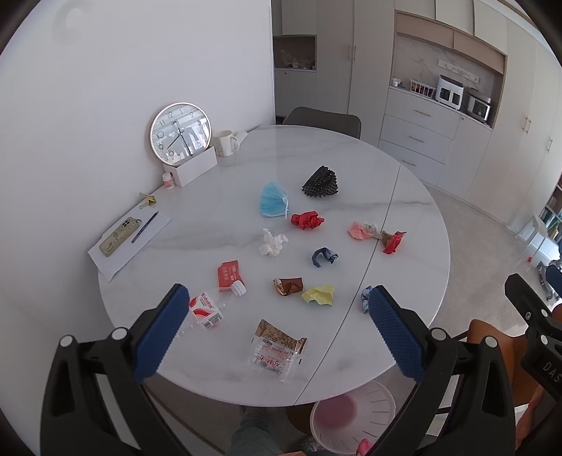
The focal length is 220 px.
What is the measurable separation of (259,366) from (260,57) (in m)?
1.315

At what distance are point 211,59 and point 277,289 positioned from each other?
0.921m

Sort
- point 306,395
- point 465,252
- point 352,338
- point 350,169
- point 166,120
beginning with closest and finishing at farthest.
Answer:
point 306,395 < point 352,338 < point 166,120 < point 350,169 < point 465,252

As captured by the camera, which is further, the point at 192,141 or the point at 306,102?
the point at 306,102

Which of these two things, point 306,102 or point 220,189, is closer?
point 220,189

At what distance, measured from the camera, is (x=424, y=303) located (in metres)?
0.424

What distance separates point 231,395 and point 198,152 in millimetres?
815

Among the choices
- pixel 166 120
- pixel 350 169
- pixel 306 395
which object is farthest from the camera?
pixel 350 169

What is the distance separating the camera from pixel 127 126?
542mm

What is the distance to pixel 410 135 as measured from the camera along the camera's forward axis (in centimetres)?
174.0

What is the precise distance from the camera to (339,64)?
1.690 meters

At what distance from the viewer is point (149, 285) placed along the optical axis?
1.534 ft

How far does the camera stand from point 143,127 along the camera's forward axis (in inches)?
23.60

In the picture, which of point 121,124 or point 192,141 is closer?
point 121,124

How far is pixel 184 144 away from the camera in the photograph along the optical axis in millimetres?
740

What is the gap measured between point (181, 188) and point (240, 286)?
487 millimetres

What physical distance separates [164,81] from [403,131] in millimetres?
2065

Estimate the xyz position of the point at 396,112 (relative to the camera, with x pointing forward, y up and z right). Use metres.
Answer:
(1.692, 1.122, 1.118)

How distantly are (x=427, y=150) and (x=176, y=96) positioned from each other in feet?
7.060

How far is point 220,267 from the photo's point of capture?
1.637ft

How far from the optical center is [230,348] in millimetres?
375

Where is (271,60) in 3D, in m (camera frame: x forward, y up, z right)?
(0.994, 0.972, -0.049)

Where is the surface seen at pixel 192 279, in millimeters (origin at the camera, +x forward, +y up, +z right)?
(485, -124, -211)
